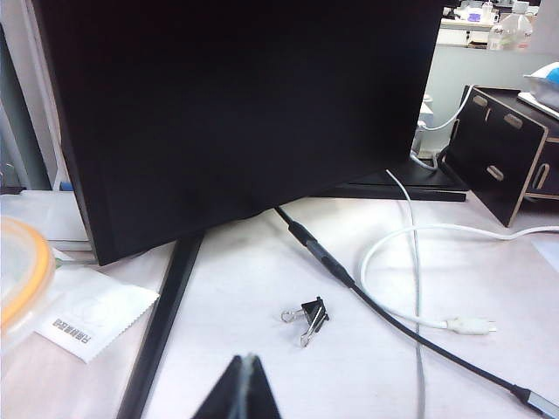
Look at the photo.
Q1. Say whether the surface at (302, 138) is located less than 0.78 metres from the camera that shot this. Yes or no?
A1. Yes.

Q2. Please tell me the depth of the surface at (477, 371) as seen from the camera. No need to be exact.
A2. 0.28 metres.

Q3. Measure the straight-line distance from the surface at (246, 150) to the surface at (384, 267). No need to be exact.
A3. 0.18 metres.

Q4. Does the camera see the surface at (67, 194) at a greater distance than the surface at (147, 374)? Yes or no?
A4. Yes.

